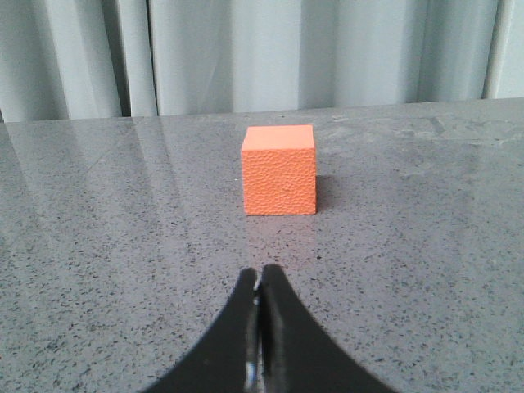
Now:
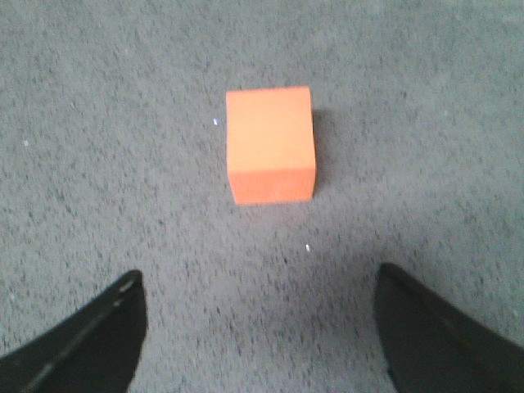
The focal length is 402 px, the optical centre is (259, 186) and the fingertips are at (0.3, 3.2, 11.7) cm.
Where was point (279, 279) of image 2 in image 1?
[279, 255]
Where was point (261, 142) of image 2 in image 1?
[272, 140]
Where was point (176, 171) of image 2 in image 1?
[196, 200]
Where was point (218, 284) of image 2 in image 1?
[217, 257]
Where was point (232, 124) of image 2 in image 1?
[250, 135]
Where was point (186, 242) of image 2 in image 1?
[192, 234]
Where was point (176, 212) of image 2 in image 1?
[189, 218]
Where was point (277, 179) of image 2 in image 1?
[283, 167]
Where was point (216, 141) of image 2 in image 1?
[235, 187]
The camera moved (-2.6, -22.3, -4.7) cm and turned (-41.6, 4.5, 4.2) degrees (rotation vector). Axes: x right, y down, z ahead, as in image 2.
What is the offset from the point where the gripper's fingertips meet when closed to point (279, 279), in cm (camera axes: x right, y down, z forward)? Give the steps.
Match in image 1: (279, 255)
Lens distortion: small
With the camera's turn undone = (279, 255) rotated by (41.6, -4.5, -4.2) degrees = (240, -64)
Shift in y = -64 - 279 = -343 px
Pixels from centre = -64 - 186 = -250 px
Depth = (focal length * move down - pixels from centre * move ahead) / shift = (402 * (-22.3) - (-250) * (-4.7)) / (-343) = (-8964.6 - 1175) / (-343) = -10139.6 / (-343) = 29.6 cm
Right of the camera = (x - centre x) * depth / focal length = (279 - 259) * 29.6 / 402 = 1.5 cm
Down from the camera = (y - centre y) * depth / focal length = (279 - 186) * 29.6 / 402 = 6.8 cm
From the fingertips = (right, down, depth) - fingertips = (1.5, 6.8, 29.6) - (0.3, 3.2, 11.7) = (1.2, 3.6, 17.9) cm
Between the fingers? no
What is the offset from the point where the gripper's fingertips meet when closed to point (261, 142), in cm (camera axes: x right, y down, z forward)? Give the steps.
Match in image 1: (272, 140)
Lens distortion: small
With the camera's turn undone = (272, 140) rotated by (41.6, -4.5, -4.2) degrees = (217, -263)
Shift in y = -263 - 142 = -405 px
Pixels from centre = -263 - 186 = -449 px
Depth = (focal length * move down - pixels from centre * move ahead) / shift = (402 * (-22.3) - (-449) * (-4.7)) / (-405) = (-8964.6 - 2110.3) / (-405) = -11074.9 / (-405) = 27.3 cm
Right of the camera = (x - centre x) * depth / focal length = (261 - 259) * 27.3 / 402 = 0.1 cm
Down from the camera = (y - centre y) * depth / focal length = (142 - 186) * 27.3 / 402 = -3.0 cm
From the fingertips = (right, down, depth) - fingertips = (0.1, -3.0, 27.3) - (0.3, 3.2, 11.7) = (-0.2, -6.2, 15.6) cm
Between the fingers? no
